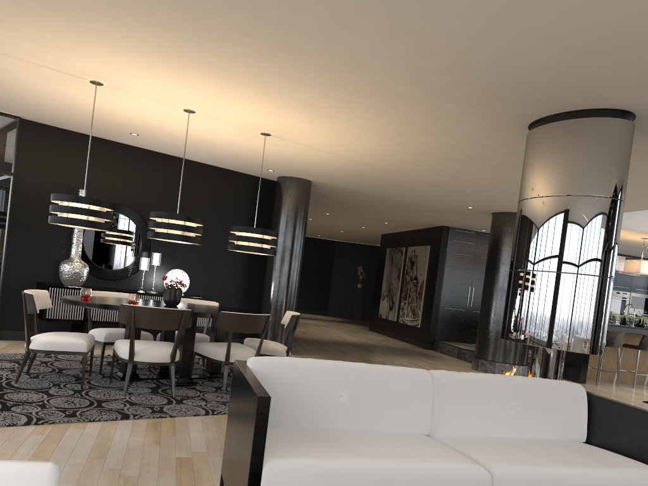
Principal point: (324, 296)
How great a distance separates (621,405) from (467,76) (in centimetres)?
239

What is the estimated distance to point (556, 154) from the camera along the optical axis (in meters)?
4.38

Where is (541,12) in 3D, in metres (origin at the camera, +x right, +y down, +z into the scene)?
(1.14, -1.49, 2.94)

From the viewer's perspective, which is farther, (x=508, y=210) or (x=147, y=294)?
(x=508, y=210)

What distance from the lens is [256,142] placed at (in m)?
6.59

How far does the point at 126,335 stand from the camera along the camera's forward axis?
543cm

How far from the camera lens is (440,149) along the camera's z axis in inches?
233

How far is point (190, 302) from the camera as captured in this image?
6602 mm

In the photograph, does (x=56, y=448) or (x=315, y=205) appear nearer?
(x=56, y=448)

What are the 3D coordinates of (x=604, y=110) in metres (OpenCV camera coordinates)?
(2.11, -1.40, 4.20)

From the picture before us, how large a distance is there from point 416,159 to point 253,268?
3540mm

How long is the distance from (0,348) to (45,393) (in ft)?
7.53

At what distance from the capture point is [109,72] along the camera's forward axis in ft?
15.5

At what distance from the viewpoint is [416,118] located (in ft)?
16.3

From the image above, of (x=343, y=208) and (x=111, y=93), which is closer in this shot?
(x=111, y=93)

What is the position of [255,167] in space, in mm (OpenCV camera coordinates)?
(-992, -1884, 8148)

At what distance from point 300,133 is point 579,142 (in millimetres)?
2844

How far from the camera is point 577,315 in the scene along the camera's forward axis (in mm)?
4217

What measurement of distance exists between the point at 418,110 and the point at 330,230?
11.8 meters

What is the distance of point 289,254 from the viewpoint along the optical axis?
8577 millimetres

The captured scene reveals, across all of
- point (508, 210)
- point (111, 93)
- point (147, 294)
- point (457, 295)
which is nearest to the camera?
point (111, 93)

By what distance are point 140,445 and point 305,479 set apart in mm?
1919

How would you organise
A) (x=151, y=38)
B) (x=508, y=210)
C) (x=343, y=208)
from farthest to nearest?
(x=343, y=208) > (x=508, y=210) > (x=151, y=38)
